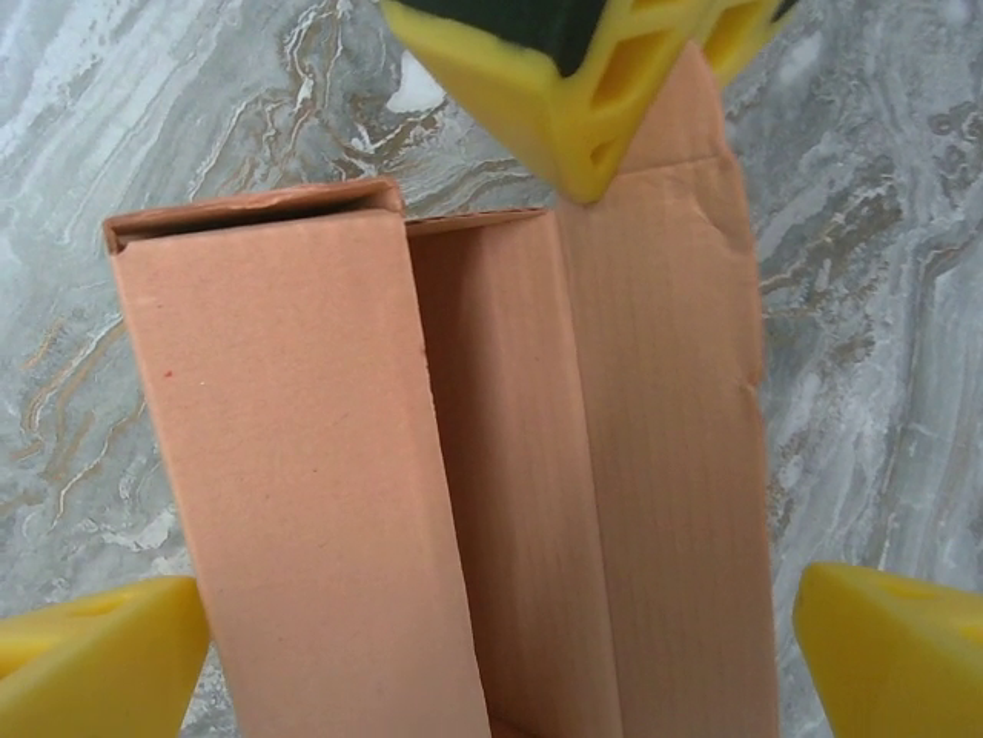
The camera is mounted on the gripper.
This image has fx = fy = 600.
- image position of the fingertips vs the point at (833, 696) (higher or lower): higher
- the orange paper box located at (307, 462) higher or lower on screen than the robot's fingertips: higher
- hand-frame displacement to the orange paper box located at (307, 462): left: 2.8 cm; up: 2.2 cm; forward: 0.5 cm
